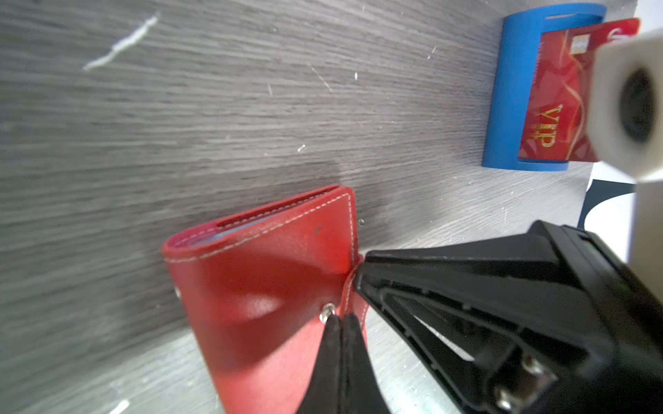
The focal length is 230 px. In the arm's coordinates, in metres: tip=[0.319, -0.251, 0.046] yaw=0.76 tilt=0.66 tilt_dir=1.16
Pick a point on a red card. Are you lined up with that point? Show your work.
Red card: at (553, 107)
Going straight down, the gripper lands at: (302, 297)
Error right in the picture ≈ 0.185 m
Error up in the picture ≈ 0.095 m
Picture right, in the arm's axes = (cos(yaw), sin(yaw)) = (cos(0.76), sin(0.76)) = (0.725, 0.689)
Picture up, in the arm's axes = (-sin(yaw), cos(yaw)) = (-0.689, 0.725)
Move = error right * picture right + error up * picture up = 0.185 * (0.725, 0.689) + 0.095 * (-0.689, 0.725) = (0.069, 0.196) m
New position = tip + move = (0.319, -0.251) + (0.069, 0.196) = (0.388, -0.055) m
Distance to move = sqrt(0.069^2 + 0.196^2) = 0.208 m
Lined up (within 0.02 m)? 0.208 >= 0.02, so no
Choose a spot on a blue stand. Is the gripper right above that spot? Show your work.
Blue stand: at (510, 90)
Going straight down, the gripper lands at: (302, 297)
Error right in the picture ≈ 0.168 m
Error up in the picture ≈ 0.107 m
Picture right, in the arm's axes = (cos(yaw), sin(yaw)) = (cos(0.76), sin(0.76)) = (0.725, 0.689)
Picture up, in the arm's axes = (-sin(yaw), cos(yaw)) = (-0.689, 0.725)
Move = error right * picture right + error up * picture up = 0.168 * (0.725, 0.689) + 0.107 * (-0.689, 0.725) = (0.048, 0.193) m
New position = tip + move = (0.319, -0.251) + (0.048, 0.193) = (0.367, -0.058) m
Distance to move = sqrt(0.048^2 + 0.193^2) = 0.199 m
Lined up (within 0.02 m)? 0.199 >= 0.02, so no
